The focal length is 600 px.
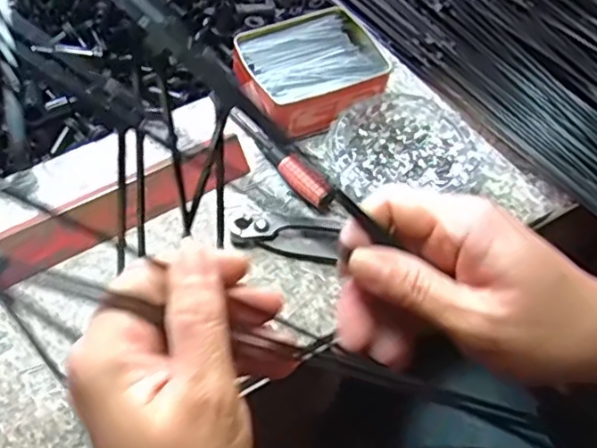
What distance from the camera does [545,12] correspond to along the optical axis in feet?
2.209

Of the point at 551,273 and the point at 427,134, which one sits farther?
the point at 427,134

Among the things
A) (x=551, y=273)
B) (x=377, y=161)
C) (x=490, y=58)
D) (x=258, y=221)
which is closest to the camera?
(x=551, y=273)

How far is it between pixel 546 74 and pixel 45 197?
494 millimetres

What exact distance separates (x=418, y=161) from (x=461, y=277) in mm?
303

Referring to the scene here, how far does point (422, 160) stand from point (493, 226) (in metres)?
0.305

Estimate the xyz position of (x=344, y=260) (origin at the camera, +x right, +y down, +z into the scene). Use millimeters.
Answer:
(19, 16, 266)

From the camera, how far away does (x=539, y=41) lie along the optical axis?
2.155 feet

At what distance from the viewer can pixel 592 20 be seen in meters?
0.662

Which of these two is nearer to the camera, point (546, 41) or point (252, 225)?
point (252, 225)

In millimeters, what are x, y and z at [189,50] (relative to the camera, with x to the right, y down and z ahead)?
(-107, -169, 575)

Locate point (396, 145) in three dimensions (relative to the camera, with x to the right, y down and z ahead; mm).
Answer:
(85, -71, 558)

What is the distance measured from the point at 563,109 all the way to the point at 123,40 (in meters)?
0.431

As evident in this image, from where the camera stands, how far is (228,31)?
0.588 m

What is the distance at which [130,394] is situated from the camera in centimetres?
19.7

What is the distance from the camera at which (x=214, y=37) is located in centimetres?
58.5

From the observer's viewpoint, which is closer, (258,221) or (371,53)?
(258,221)

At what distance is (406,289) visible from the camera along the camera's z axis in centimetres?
25.5

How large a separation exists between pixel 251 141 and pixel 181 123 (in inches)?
2.94

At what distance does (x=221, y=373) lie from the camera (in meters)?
0.204

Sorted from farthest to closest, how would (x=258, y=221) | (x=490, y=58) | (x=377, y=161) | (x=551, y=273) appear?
(x=490, y=58)
(x=377, y=161)
(x=258, y=221)
(x=551, y=273)

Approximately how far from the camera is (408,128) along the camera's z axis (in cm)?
56.7

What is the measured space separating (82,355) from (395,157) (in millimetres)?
397
